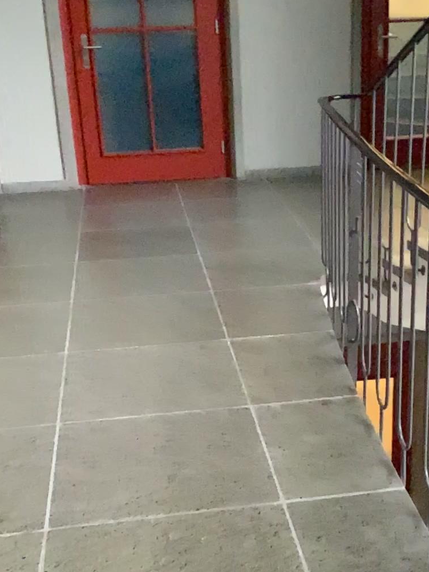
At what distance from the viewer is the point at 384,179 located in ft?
10.5

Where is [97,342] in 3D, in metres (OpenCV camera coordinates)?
(-0.50, 0.24, 3.93)

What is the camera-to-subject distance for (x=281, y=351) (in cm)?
376

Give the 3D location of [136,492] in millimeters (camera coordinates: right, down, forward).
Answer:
(-239, 627, 2756)

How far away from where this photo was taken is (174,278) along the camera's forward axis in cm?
474

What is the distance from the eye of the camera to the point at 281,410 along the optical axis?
323 centimetres

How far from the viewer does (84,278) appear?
480cm

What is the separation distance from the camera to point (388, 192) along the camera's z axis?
3.22 meters

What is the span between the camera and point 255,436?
120 inches

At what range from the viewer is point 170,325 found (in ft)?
13.4

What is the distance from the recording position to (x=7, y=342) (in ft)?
13.0
